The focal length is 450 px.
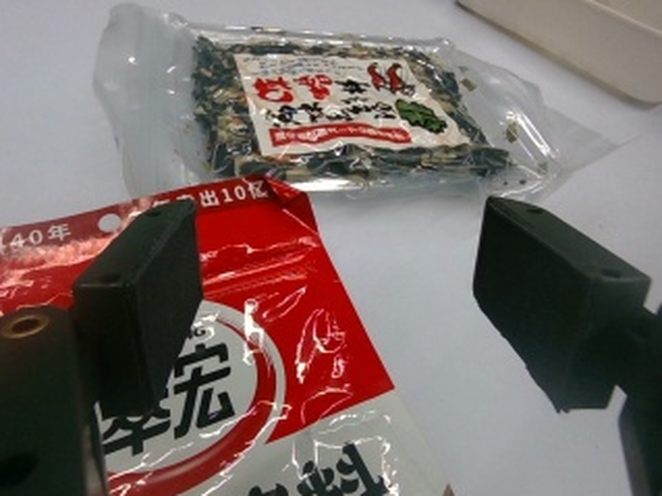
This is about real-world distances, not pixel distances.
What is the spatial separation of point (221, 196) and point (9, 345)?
0.395ft

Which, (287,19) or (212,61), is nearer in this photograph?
(212,61)

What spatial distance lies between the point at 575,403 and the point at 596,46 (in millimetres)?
381

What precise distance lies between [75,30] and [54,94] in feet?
0.250

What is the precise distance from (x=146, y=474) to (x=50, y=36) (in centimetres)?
27.8

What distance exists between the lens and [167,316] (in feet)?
0.278

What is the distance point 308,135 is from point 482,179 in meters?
0.095

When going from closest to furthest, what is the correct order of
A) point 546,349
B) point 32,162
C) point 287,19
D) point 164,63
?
point 546,349, point 32,162, point 164,63, point 287,19

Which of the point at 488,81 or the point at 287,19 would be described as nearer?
the point at 488,81

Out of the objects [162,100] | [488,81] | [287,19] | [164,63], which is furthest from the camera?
[287,19]

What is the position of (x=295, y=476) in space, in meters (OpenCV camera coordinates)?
(-0.011, 0.072, 0.141)

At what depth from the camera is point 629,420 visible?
0.235 ft

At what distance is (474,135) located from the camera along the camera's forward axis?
269 mm

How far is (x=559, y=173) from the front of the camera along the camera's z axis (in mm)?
288

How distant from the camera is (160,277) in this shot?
0.270 ft

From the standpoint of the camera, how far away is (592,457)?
0.169 metres

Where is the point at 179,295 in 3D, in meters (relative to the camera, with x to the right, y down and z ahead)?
(-0.032, 0.010, 0.092)

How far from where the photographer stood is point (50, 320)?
71 millimetres

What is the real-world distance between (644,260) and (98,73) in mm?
313

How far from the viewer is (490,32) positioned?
0.418 m

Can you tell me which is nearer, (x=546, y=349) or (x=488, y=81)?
(x=546, y=349)

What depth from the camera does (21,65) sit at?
251 millimetres

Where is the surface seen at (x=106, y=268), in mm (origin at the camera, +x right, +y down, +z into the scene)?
(-39, 4, 75)
